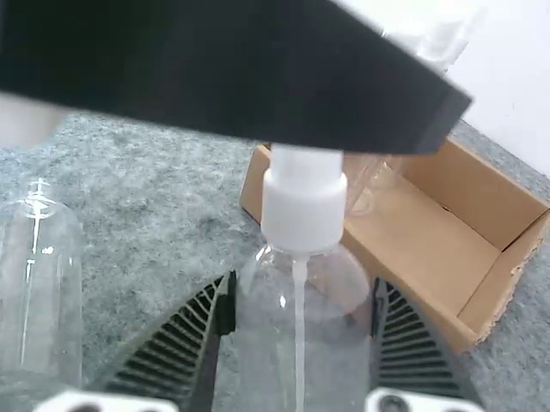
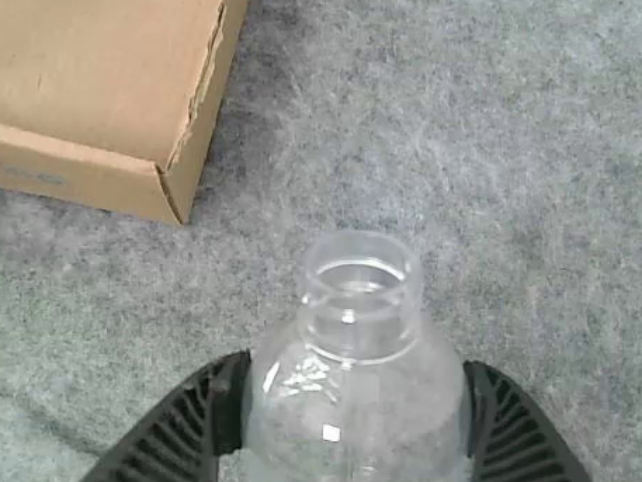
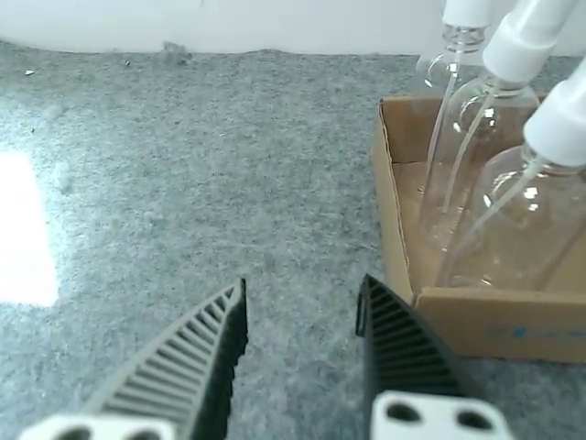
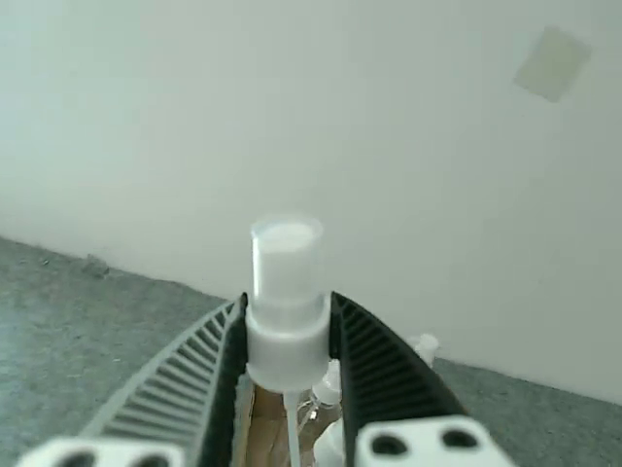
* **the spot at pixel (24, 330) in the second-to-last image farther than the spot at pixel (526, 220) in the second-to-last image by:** 0.078 m
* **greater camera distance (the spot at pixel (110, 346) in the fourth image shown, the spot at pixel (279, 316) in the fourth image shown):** the spot at pixel (110, 346) in the fourth image shown
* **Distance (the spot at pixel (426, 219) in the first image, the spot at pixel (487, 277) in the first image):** 0.062 m
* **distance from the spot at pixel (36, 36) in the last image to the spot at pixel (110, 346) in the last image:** 0.325 m
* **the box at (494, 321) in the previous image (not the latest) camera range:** 0.175 m
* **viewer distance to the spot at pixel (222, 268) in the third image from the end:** 0.225 m
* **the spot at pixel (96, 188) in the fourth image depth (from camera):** 0.511 m
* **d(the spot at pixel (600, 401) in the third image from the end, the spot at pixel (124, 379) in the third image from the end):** 0.164 m
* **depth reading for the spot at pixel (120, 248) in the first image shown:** 0.226 m
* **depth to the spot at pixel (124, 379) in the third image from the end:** 0.211 m
